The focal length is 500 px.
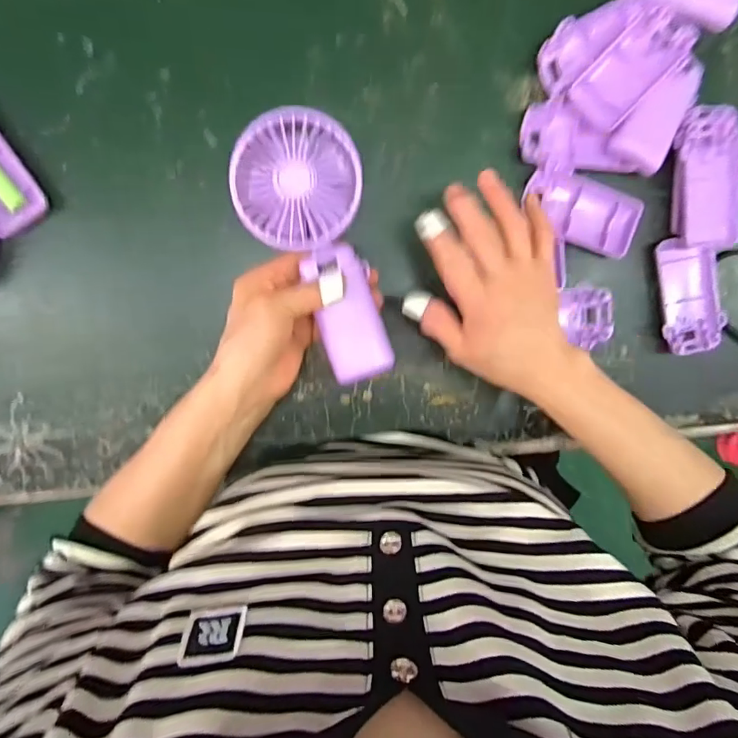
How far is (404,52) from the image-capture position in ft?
1.250

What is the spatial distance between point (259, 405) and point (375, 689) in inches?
7.73

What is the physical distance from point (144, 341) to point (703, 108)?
0.481 metres

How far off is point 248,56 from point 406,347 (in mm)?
249

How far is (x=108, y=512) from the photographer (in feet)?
1.187

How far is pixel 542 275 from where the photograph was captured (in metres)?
0.332

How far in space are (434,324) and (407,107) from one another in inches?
6.93

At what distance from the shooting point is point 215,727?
0.641 feet

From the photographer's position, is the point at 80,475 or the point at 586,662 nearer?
the point at 586,662

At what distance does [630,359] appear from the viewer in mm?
422

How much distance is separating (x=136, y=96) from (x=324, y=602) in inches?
14.69

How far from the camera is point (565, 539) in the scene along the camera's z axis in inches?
11.19

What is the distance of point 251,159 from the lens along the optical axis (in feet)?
1.094

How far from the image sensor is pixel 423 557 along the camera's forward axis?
0.269 m

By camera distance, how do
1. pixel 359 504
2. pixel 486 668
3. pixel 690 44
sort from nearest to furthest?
pixel 486 668
pixel 359 504
pixel 690 44

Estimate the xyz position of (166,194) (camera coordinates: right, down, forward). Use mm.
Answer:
(-155, -134, 386)

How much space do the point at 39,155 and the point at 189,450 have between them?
24.6 centimetres

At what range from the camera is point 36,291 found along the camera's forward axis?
1.315ft

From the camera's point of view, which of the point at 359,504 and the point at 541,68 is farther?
the point at 541,68

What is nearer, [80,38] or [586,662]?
[586,662]

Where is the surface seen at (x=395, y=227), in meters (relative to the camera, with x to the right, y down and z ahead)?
(0.021, -0.114, 0.402)

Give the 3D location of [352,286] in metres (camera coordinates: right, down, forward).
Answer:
(-0.011, -0.057, 0.348)

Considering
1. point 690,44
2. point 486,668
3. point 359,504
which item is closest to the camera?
point 486,668
